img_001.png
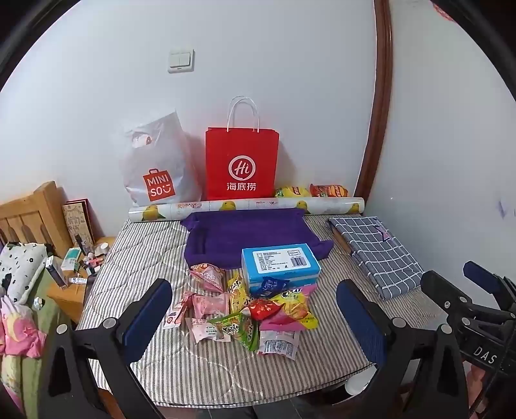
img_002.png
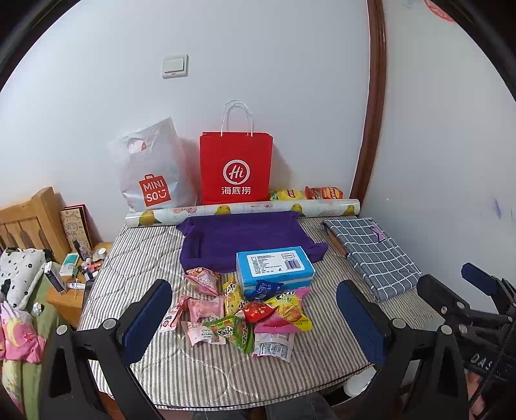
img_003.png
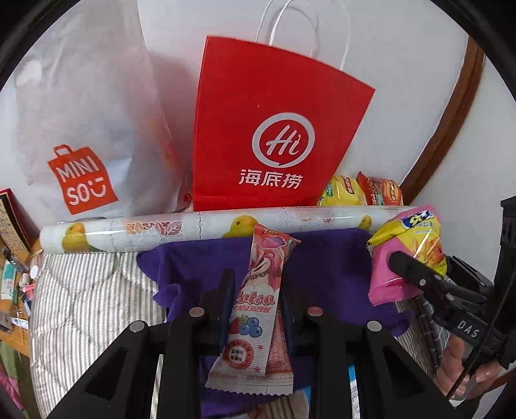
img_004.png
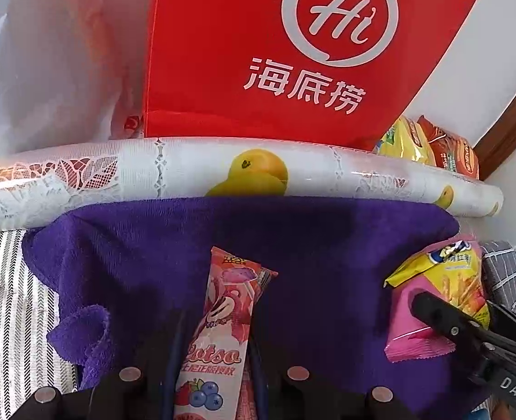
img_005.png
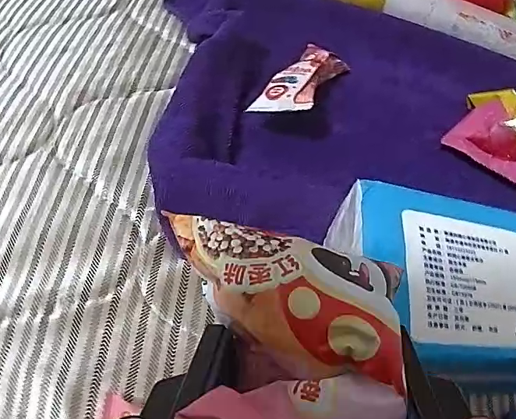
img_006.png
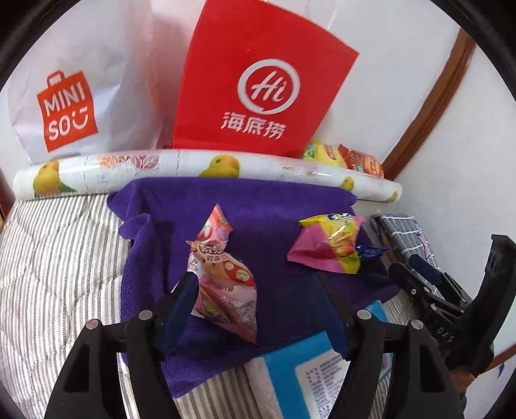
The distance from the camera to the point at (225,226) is 22.0 cm.
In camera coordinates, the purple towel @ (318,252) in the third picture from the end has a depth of 21.3 cm.
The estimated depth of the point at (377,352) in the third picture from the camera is 4.7 cm.
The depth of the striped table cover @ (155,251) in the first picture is 48.1 cm.
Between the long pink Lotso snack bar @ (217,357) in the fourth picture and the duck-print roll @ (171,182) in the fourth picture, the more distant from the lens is the duck-print roll.
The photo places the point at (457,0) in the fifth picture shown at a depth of 36.9 cm.
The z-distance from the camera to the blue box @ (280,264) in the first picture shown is 39.9 cm.
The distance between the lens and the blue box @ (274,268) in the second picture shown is 40.3 cm.
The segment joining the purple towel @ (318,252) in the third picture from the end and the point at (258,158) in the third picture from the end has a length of 8.8 cm.
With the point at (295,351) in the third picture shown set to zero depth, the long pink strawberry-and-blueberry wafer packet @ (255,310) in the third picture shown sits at 2.8 cm.
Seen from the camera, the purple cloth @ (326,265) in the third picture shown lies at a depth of 30.9 cm.
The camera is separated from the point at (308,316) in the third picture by 7.2 cm.
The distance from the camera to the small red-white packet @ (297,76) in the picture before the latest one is 29.3 cm.
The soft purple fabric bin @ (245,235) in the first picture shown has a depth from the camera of 56.8 cm.
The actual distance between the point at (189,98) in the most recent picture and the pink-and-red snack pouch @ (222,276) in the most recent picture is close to 21.8 cm.
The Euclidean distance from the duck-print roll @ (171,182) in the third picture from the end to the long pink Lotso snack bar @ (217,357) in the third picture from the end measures 10.1 cm.
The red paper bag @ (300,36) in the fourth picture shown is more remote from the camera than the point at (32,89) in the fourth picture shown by 4.6 cm.
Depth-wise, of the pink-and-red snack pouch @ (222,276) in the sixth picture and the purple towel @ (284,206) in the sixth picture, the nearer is the pink-and-red snack pouch.
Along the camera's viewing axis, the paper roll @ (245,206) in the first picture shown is 62.7 cm out.
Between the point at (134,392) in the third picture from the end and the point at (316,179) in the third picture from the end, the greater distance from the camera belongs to the point at (316,179) in the third picture from the end.
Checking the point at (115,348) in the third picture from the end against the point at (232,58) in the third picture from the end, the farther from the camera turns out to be the point at (232,58) in the third picture from the end.
